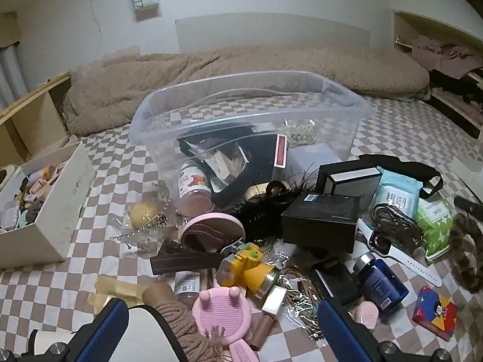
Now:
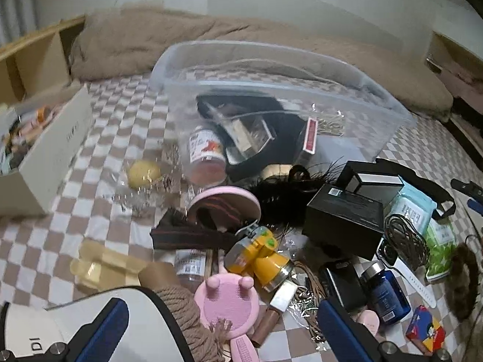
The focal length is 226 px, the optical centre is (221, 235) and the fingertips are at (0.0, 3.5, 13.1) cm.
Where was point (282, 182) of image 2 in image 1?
[262, 199]
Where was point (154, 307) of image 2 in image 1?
[153, 319]
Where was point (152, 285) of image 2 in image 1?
[152, 303]
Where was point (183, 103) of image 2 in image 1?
[164, 149]
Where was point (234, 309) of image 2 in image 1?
[228, 317]
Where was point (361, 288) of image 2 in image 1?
[353, 282]
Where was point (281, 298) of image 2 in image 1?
[273, 303]
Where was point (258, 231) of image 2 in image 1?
[242, 247]
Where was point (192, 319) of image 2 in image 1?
[186, 327]
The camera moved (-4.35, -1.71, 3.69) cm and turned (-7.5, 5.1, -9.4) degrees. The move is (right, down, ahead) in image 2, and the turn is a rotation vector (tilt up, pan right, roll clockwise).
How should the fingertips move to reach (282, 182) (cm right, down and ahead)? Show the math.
Match in image 1: (262, 199)
Lens distortion: small
Corrected for the turn = (262, 199) rotated by (7.5, -5.1, 9.4) degrees = (250, 174)
Shift in x = 250 − 282 = -32 px
Pixels from centre = 250 − 221 = 29 px
Depth = (focal length × move right − pixels from centre × move ahead) ÷ shift = (226 × (-4.35) − 29 × 3.69) ÷ (-32) = (-983.1 − 107.01) ÷ (-32) = -1090.11 ÷ (-32) = 34.1 cm
Right of the camera ≈ 9.6 cm
Down from the camera ≈ -8.4 cm
Offset = (right, down, depth) − fingertips = (9.6, -8.4, 34.1) − (0.0, 3.5, 13.1) = (9.6, -11.9, 21.0) cm
Between the fingers? no
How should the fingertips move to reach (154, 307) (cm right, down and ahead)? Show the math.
Match in image 1: (153, 319)
Lens distortion: too large to triangulate
Estimated depth ≈ 16.9 cm
Right of the camera ≈ -5.3 cm
Down from the camera ≈ 5.8 cm
Offset = (right, down, depth) − fingertips = (-5.3, 5.8, 16.9) − (0.0, 3.5, 13.1) = (-5.3, 2.3, 3.8) cm
Between the fingers? no
